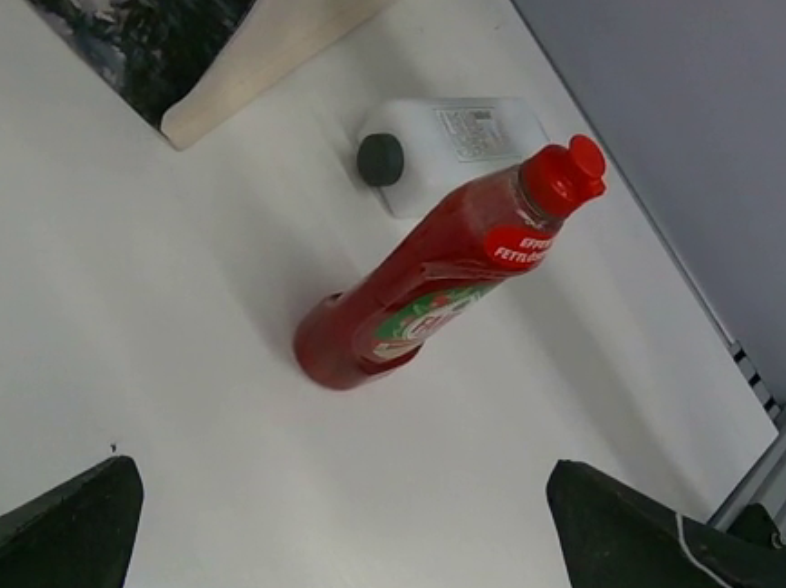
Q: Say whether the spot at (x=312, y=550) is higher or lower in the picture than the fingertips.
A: The spot at (x=312, y=550) is lower in the picture.
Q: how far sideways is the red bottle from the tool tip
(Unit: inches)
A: Seen from the wrist camera, the red bottle is offset from the fingertips by 2.3 in to the right.
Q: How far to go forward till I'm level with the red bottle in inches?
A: Only counting the approach direction, the red bottle is forward of the fingertip plane by 6.9 in.
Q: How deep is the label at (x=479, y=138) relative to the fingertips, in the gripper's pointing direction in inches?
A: Along where the gripper points, the separation between its tips and the label at (x=479, y=138) is 15.9 in.
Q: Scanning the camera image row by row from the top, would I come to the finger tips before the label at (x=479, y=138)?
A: No.
